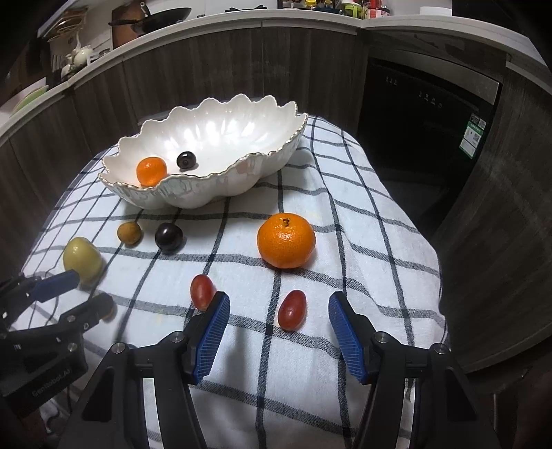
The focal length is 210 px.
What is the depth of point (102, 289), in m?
0.154
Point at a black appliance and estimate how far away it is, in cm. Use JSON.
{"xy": [431, 114], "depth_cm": 33.6}
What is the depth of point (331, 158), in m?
0.282
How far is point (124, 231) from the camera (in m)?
0.178
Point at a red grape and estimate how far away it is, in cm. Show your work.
Pixel: (292, 310)
Endpoints: (279, 306), (306, 315)
Size in pixels = √((306 − 279)² + (315 − 306)²) = 28 px
Actual size ≈ 1.9 cm
Distance = focal length × actual size / size in pixels = 210 × 1.9 / 28 = 14.2 cm
